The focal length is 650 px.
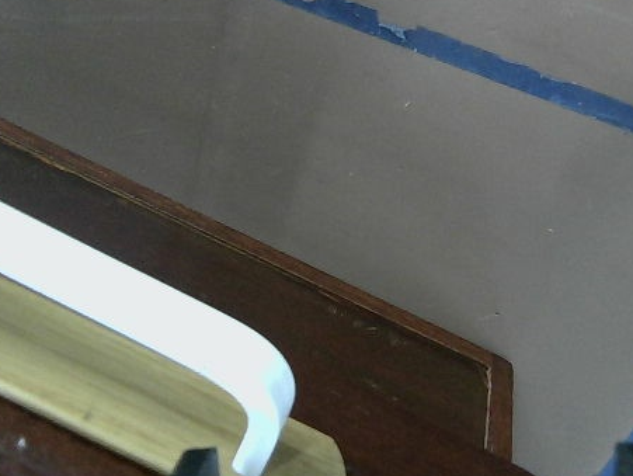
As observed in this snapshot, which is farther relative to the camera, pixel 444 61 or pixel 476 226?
pixel 476 226

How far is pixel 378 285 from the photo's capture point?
315 mm

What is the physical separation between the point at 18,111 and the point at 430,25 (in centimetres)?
20.3

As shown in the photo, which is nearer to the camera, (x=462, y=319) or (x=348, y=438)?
(x=348, y=438)

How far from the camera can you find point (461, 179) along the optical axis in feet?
0.91

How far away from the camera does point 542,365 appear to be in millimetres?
311

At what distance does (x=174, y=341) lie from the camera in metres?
0.15

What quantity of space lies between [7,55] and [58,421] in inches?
8.53

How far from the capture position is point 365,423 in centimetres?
19.8

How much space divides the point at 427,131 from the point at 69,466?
0.18 m

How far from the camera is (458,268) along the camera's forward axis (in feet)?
0.98

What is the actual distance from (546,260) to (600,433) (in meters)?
0.10

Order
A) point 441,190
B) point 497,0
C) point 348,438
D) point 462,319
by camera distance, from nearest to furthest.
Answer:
point 348,438
point 497,0
point 441,190
point 462,319

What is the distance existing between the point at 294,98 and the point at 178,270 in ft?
0.29

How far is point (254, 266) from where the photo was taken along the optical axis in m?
0.31

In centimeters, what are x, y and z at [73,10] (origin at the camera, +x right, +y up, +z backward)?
(-10.5, 9.9, -28.9)

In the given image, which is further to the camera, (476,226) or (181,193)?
(181,193)

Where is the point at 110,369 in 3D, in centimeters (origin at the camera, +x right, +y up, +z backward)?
(-5.1, -3.3, -16.6)

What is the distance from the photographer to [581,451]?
1.084 ft

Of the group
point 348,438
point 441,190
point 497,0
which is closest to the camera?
point 348,438

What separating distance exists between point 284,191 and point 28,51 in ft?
0.43

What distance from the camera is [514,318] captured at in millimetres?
302

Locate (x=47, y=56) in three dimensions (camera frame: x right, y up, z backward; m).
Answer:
(-0.122, 0.083, -0.305)
